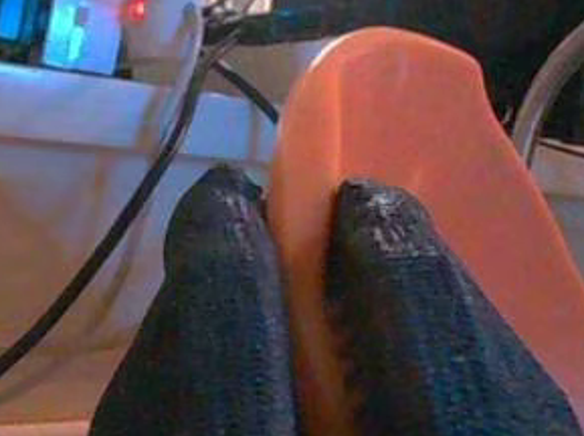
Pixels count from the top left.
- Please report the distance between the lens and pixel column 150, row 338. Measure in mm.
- 68mm
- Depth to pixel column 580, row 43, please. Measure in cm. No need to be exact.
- 48cm
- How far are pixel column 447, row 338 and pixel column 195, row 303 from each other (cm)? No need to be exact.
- 2cm
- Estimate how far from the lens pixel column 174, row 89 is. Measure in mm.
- 423mm
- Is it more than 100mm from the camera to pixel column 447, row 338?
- no
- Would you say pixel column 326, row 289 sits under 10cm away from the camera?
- yes
